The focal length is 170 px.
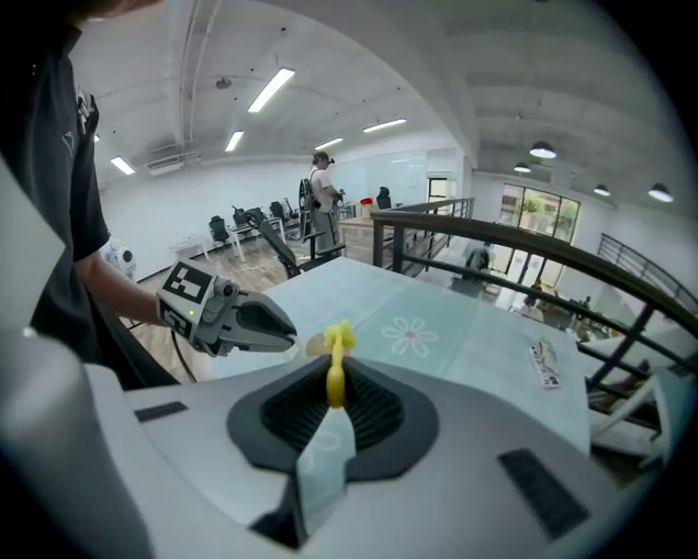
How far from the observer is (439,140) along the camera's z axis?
3.396 meters

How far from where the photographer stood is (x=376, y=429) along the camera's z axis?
6.4cm

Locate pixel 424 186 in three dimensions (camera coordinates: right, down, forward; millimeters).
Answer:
(2212, -2707, 4235)

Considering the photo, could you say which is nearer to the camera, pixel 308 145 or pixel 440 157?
pixel 440 157

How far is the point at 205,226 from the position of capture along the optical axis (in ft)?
13.209

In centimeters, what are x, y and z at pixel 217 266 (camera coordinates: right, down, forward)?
(-335.4, -33.7, 353.0)

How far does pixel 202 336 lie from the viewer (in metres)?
0.165

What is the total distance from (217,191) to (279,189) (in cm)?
214.1

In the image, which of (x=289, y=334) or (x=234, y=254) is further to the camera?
(x=234, y=254)

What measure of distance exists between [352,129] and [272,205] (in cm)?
374.6

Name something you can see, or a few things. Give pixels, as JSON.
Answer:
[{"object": "brush", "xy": [335, 360]}]

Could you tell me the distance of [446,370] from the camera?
346mm

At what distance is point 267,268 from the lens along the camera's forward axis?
3.220 metres

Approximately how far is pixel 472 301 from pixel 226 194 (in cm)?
634.3

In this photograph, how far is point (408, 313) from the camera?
1.775ft

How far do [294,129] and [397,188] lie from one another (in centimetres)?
375.2

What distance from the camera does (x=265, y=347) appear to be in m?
0.214

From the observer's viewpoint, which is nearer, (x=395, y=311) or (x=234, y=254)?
(x=395, y=311)
